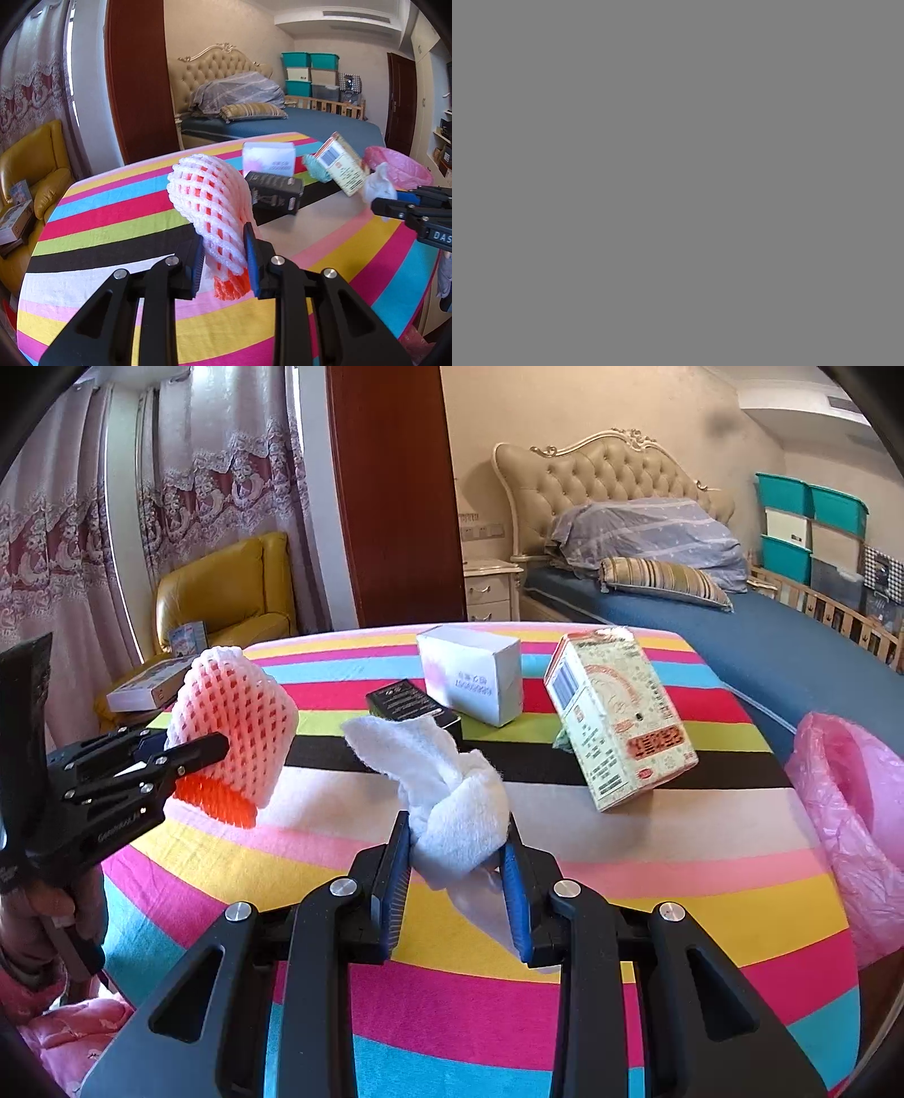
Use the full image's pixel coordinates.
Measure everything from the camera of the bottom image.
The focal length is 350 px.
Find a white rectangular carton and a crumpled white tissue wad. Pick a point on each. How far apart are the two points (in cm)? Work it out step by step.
White rectangular carton: pixel (473, 673), depth ≈ 27.2 cm
Crumpled white tissue wad: pixel (446, 794), depth ≈ 11.0 cm
Difference across the image ≈ 7.2 cm
Depth difference = 27.2 - 11.0 = 16.2 cm
Distance = √(difference across the image² + depth difference²) = √(7.2² + 16.2²) = 17.7 cm
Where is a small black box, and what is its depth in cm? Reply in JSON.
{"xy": [409, 701], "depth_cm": 25.9}
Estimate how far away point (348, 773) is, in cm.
26.2
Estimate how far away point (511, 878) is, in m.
0.09
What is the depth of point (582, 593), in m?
1.32
